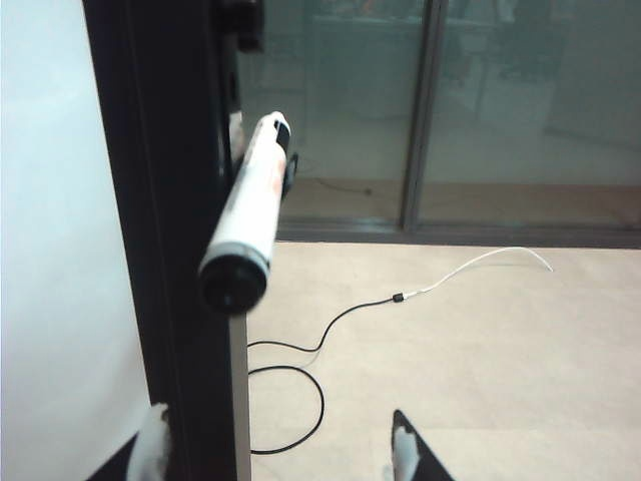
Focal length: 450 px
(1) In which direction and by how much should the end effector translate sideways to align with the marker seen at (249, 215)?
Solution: Estimate: 1.2 centimetres left.
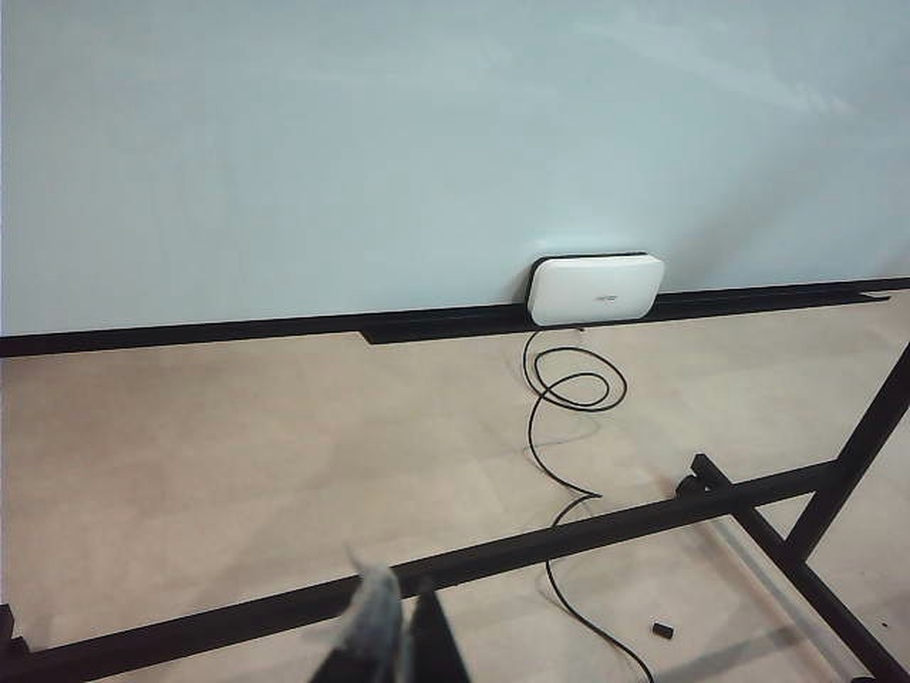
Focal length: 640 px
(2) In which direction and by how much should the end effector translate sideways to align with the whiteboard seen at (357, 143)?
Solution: Estimate: 7.2 centimetres left.
